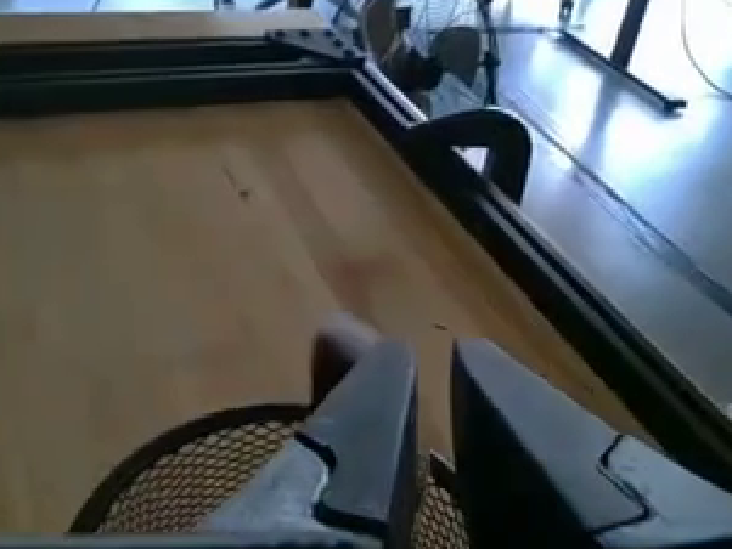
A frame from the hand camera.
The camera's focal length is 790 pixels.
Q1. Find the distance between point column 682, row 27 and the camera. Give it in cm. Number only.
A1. 382.7

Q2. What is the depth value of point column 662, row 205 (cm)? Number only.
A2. 238.3

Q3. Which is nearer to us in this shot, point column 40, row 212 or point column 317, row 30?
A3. point column 40, row 212

